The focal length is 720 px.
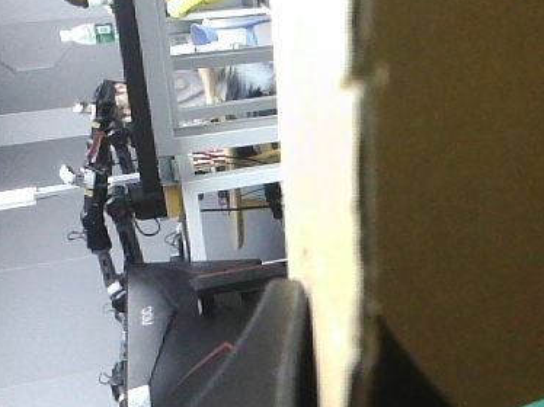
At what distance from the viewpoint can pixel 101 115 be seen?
2707 millimetres

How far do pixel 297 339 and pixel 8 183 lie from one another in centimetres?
607.6

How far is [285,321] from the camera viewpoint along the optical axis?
0.331 feet

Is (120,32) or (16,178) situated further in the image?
(16,178)

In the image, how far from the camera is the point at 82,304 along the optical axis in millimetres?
4120

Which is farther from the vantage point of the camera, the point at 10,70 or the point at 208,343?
the point at 10,70

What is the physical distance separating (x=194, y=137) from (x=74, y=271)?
255.2 centimetres

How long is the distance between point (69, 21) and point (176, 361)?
4800mm

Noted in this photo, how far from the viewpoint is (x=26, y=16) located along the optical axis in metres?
5.835

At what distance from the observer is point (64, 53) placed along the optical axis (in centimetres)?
602.9

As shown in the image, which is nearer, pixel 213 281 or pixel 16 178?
pixel 213 281

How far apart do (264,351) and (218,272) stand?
5.979 feet

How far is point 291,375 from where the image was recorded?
0.290ft

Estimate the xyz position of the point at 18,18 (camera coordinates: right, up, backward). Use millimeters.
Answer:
(-2033, 1497, -5826)

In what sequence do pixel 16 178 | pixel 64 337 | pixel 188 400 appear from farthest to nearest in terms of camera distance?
1. pixel 16 178
2. pixel 64 337
3. pixel 188 400

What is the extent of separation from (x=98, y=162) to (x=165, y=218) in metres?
0.275

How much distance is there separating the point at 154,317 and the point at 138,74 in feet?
2.122

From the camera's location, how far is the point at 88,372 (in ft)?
11.909

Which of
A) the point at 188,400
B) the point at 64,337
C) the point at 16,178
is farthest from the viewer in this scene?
the point at 16,178

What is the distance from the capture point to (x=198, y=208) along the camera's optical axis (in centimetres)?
222.0

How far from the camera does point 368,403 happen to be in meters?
0.081

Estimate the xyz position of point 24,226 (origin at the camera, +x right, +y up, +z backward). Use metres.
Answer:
(-1.674, -0.144, -5.036)

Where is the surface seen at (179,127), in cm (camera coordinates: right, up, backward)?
(-27.5, 22.9, -215.2)
